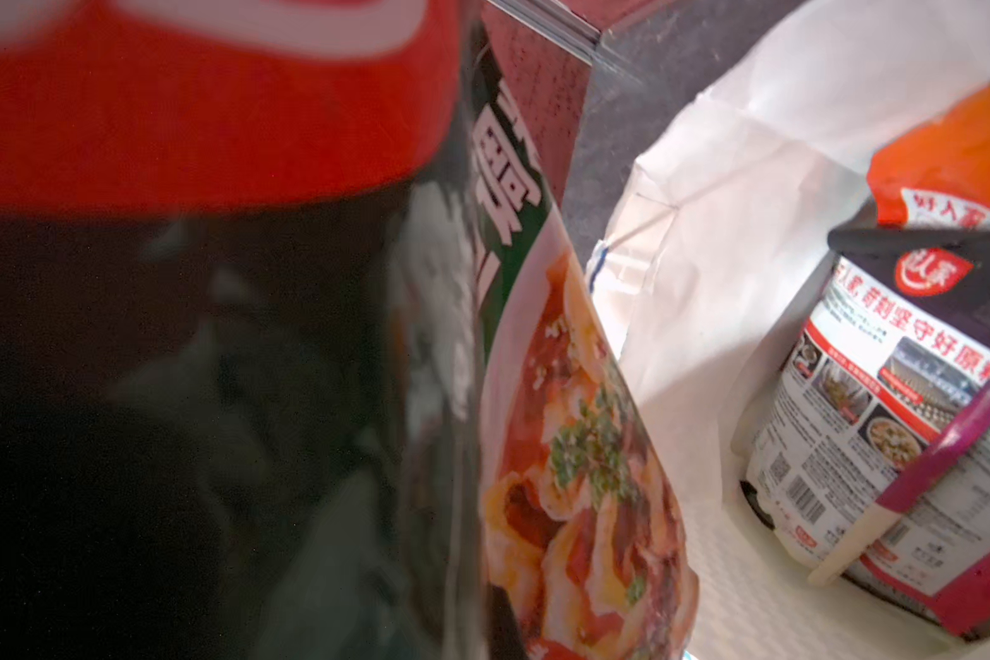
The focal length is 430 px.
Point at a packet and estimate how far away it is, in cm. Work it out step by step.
Position in the image: (942, 317)
Edge pixels: (917, 129), (917, 613)
Size in pixels = 613 - 129 = 484 px
Real size ≈ 28.7 cm
Distance from the camera = focal length * real size / size in pixels = 430 * 28.7 / 484 = 25.5 cm
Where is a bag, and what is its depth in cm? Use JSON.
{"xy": [740, 191], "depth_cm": 27.9}
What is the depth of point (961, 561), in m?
0.245
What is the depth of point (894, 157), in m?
0.248
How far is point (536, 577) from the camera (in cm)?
9.3
